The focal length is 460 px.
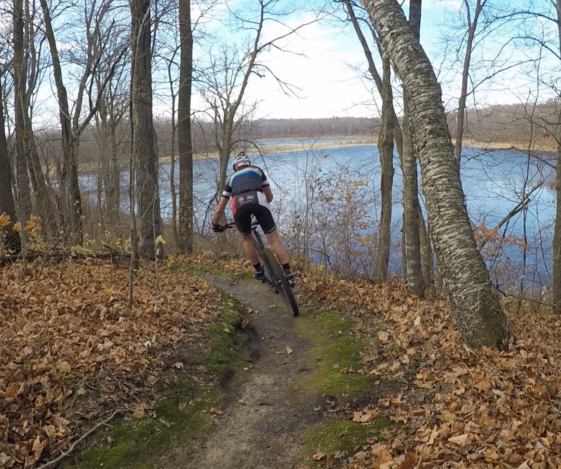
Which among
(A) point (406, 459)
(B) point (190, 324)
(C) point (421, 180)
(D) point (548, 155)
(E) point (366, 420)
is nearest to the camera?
(A) point (406, 459)

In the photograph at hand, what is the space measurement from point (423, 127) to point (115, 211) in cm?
1781

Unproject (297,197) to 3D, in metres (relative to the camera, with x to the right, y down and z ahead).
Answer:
(0.70, -1.49, 18.41)

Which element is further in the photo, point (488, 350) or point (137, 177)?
point (137, 177)

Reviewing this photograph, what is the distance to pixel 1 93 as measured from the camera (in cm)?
959

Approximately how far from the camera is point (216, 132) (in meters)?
17.1

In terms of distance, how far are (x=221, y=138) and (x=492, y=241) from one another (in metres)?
10.1

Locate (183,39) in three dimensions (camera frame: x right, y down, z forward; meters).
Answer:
(-2.88, -5.76, 13.52)

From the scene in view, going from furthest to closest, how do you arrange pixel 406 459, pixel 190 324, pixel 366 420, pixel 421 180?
pixel 190 324
pixel 421 180
pixel 366 420
pixel 406 459

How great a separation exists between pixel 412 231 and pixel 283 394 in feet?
16.4

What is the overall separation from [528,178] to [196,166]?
2159cm

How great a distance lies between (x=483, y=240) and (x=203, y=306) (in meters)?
5.79

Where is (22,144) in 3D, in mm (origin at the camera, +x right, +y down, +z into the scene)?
(-7199, -2501, 12781)

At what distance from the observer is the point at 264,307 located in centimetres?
774

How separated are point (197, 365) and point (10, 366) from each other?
5.83ft

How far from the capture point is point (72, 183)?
10992 mm

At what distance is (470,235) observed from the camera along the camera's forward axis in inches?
180

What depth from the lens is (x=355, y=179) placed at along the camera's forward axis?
48.0 feet

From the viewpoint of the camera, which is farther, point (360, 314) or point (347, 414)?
point (360, 314)

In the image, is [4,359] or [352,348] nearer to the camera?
[4,359]

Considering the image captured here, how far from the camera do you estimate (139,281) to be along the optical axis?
7773 millimetres

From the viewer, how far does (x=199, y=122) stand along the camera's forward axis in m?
18.0

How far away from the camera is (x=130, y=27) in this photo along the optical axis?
873cm
